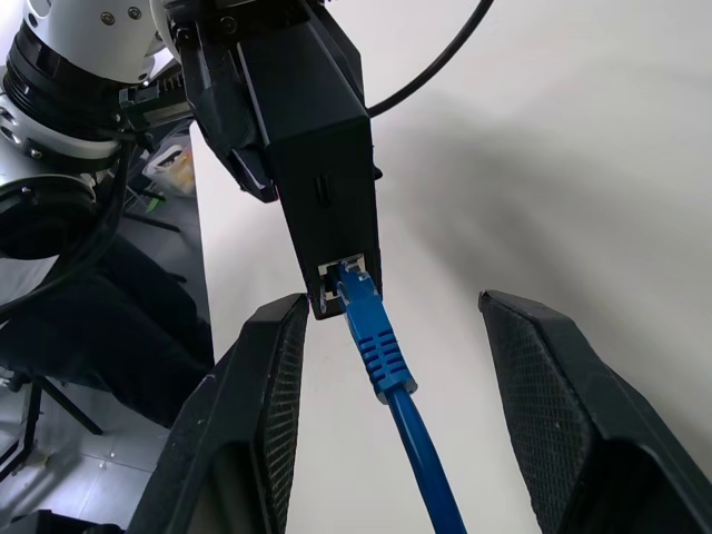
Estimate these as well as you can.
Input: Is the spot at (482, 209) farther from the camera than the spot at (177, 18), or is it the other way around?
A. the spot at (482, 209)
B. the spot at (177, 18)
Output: A
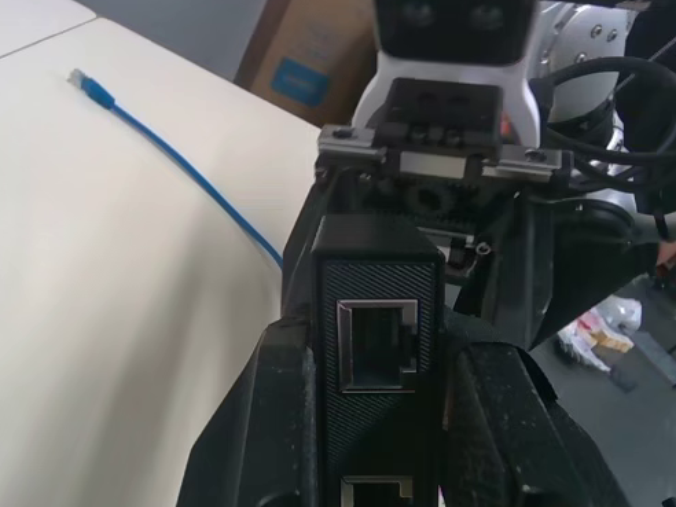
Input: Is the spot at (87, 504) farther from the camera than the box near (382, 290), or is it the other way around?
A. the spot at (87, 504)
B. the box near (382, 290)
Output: A
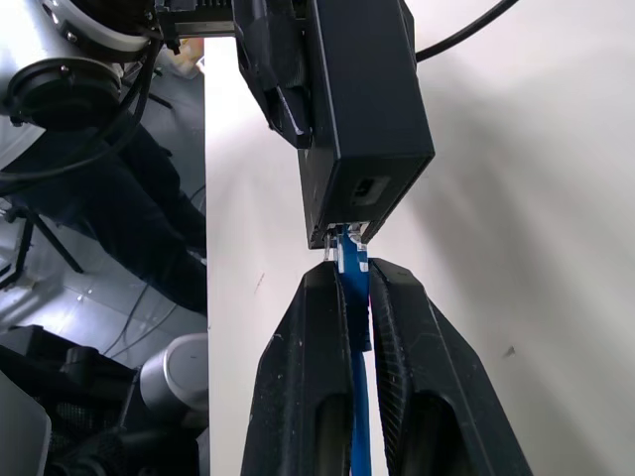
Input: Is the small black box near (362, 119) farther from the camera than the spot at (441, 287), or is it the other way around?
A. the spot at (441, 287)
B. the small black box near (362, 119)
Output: A
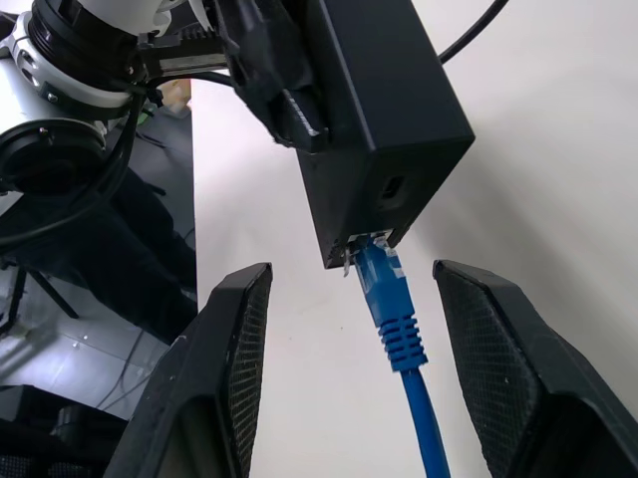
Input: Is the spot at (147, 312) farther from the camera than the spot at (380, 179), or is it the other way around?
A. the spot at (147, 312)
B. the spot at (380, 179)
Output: A
